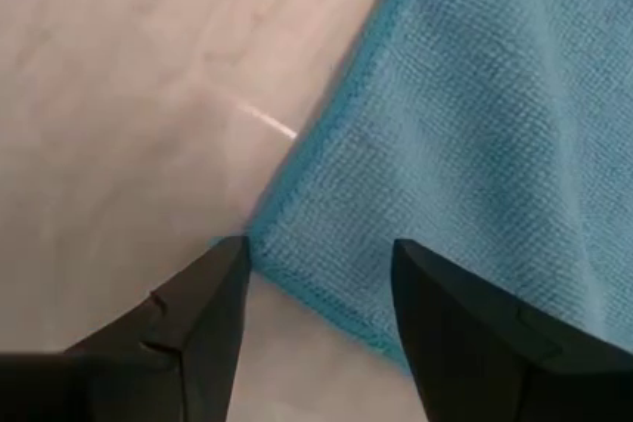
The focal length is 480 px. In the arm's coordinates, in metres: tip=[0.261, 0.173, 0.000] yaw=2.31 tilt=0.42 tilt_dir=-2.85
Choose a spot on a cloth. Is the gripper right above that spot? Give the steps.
Cloth: pixel (322, 248)
Spot straight below the gripper: (316, 251)
Offset right in the picture: about 0.001 m
Offset up in the picture: about 0.001 m
Picture right, in the arm's axes = (cos(yaw), sin(yaw)) = (cos(2.31), sin(2.31)) = (-0.674, 0.739)
Picture up, in the arm's axes = (-sin(yaw), cos(yaw)) = (-0.739, -0.674)
Move = offset right * picture right + offset up * picture up = 0.001 * (-0.674, 0.739) + 0.001 * (-0.739, -0.674) = (-0.001, 0.000) m
Goal = tip + move = (0.261, 0.173) + (-0.001, 0.000) = (0.260, 0.173) m
Distance to move = sqrt((-0.001)^2 + 0.000^2) = 0.001 m
Lined up (within 0.02 m)? 0.001 < 0.02, so yes
